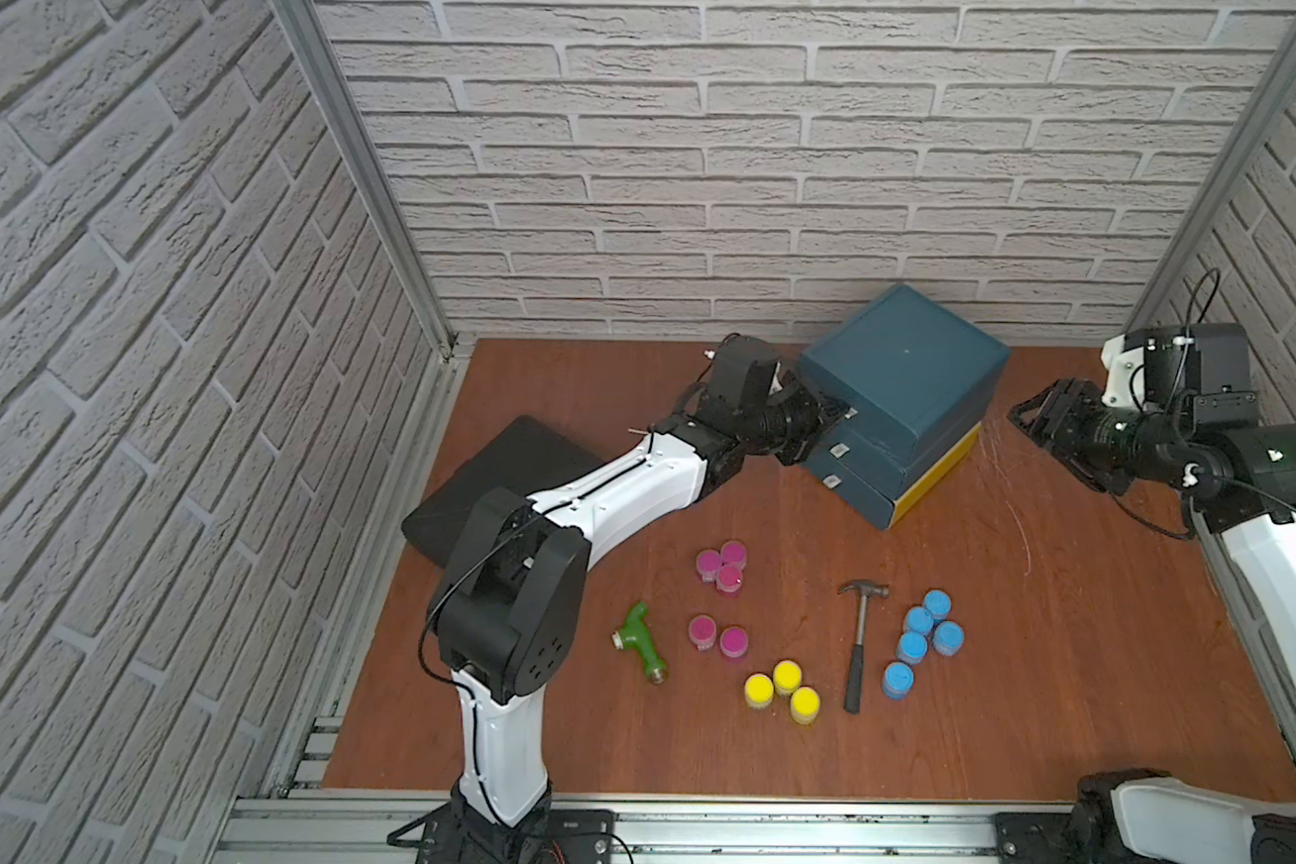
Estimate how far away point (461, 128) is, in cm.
97.4
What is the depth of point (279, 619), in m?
0.85
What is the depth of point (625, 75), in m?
0.92
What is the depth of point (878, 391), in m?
0.87
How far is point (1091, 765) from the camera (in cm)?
81.8
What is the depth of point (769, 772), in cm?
80.7
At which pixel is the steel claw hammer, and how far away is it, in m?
(864, 589), 0.934 m
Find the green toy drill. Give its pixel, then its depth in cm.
(635, 635), 88.8 cm
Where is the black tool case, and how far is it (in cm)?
(484, 469), 101.3 cm
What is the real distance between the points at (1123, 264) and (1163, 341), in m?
0.70
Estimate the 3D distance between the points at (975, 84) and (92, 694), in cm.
111.5
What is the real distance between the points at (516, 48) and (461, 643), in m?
0.73
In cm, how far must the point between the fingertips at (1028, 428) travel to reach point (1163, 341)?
20.7
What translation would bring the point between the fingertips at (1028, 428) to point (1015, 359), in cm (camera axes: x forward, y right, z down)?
19.5, 5.8, -8.5
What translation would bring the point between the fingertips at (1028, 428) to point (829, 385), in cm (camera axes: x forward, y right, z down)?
14.6, -18.7, -4.9
